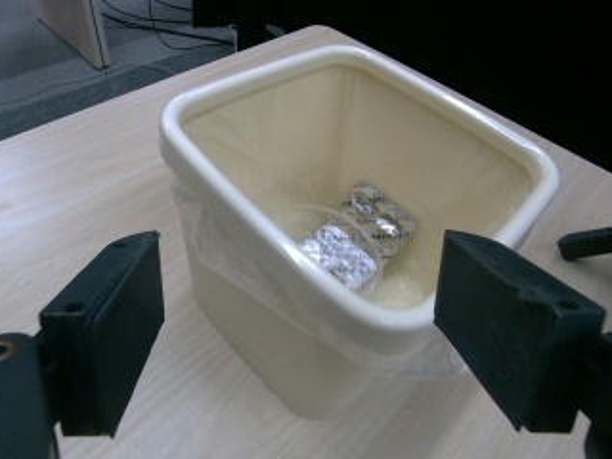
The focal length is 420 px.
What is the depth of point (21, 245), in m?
0.322
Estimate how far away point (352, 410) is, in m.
0.266
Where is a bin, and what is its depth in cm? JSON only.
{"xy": [324, 119], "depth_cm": 29.0}
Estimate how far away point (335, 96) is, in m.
0.281
